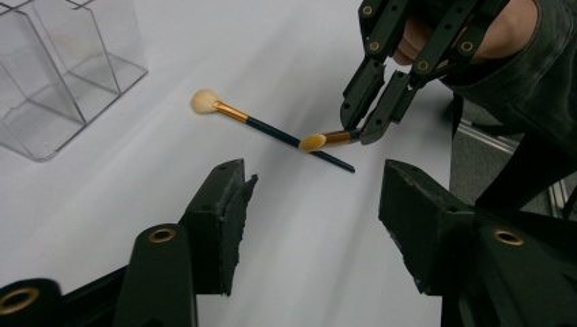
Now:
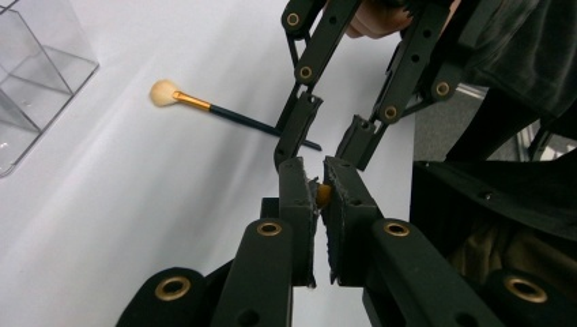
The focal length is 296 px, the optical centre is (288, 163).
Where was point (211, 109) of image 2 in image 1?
[248, 121]
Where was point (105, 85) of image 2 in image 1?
[151, 89]
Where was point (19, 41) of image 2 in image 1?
[87, 37]
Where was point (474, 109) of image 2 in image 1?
[502, 162]
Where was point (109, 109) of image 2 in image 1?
[151, 111]
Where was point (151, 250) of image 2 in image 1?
hidden
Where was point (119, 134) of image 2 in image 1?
[157, 134]
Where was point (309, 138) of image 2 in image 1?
[342, 158]
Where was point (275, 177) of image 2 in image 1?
[306, 193]
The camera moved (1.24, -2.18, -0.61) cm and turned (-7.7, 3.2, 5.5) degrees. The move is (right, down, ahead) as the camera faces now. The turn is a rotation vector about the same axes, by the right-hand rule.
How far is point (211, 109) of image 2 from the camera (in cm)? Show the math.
Same point in image 1: (248, 121)
Lens distortion: small
With the camera's turn undone = (248, 121) rotated by (7.7, -3.2, -5.5) degrees = (224, 84)
Disparity in y = 84 - 109 = -25 px
Pixels from centre = 84 - 163 = -79 px
Depth = (focal length × move down - pixels from centre × move ahead) / disparity = (296 × (-2.18) - (-79) × (-0.61)) / (-25) = (-645.28 - 48.19) / (-25) = -693.47 / (-25) = 27.7 cm
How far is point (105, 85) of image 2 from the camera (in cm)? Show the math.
Same point in image 1: (151, 89)
Lens distortion: small
With the camera's turn undone = (151, 89) rotated by (7.7, -3.2, -5.5) degrees = (115, 58)
Disparity in y = 58 - 85 = -27 px
Pixels from centre = 58 - 163 = -105 px
Depth = (focal length × move down - pixels from centre × move ahead) / disparity = (296 × (-2.18) - (-105) × (-0.61)) / (-27) = (-645.28 - 64.05) / (-27) = -709.33 / (-27) = 26.3 cm
